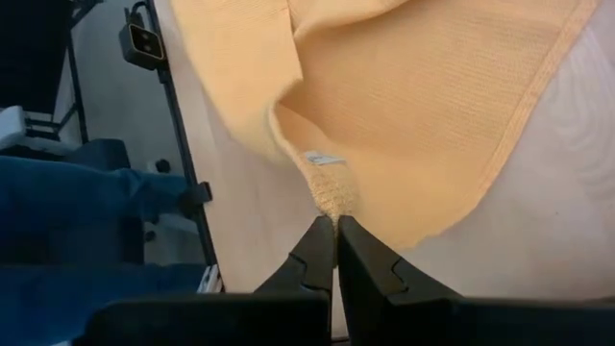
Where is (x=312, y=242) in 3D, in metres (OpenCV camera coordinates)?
(0.001, 0.018, 0.081)

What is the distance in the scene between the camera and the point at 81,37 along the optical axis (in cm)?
206.4

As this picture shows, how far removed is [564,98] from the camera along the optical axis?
9.49 inches

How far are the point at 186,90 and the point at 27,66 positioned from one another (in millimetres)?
2270

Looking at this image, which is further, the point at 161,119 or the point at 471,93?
the point at 161,119

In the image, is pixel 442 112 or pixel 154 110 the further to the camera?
pixel 154 110

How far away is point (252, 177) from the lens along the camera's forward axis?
0.373m

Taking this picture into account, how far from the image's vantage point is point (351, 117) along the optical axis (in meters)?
0.307

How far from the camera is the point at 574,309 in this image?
35mm

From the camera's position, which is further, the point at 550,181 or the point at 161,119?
the point at 161,119

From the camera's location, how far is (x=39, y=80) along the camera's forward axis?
200.4cm

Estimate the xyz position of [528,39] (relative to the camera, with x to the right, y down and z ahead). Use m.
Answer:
(0.179, -0.110, 0.251)

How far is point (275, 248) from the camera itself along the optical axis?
0.356 meters

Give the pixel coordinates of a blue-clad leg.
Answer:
(77,207)

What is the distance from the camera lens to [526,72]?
0.252 meters

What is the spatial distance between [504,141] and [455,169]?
0.044 metres

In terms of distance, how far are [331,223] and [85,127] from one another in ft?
8.066

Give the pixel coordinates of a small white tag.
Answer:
[325,159]

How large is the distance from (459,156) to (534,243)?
0.090 metres
